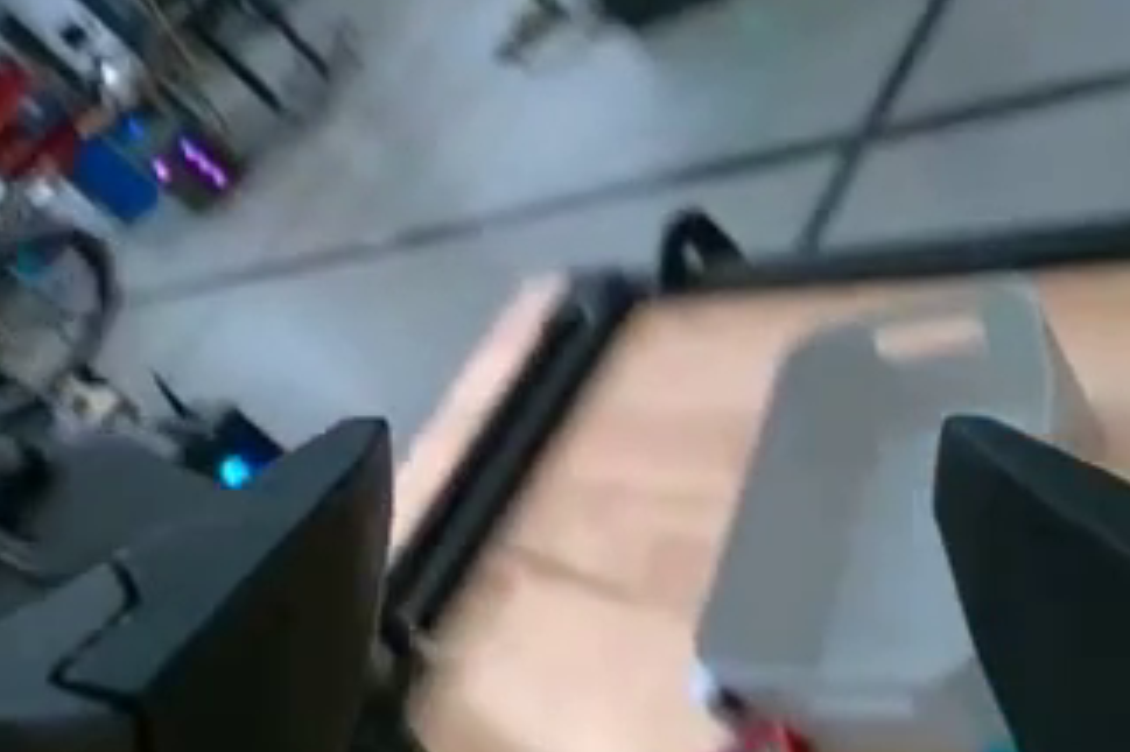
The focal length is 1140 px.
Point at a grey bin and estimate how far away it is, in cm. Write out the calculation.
Pixel: (830, 641)
Edges: (828, 747), (977, 284)
Size in pixels = sqrt((977 - 828)**2 + (747 - 284)**2) = 486 px
Real size ~ 21.7 cm
Distance = focal length * real size / size in pixels = 1140 * 21.7 / 486 = 50.9 cm
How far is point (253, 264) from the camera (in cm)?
512.1
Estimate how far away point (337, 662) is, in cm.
8.9
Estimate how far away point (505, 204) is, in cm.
373.5
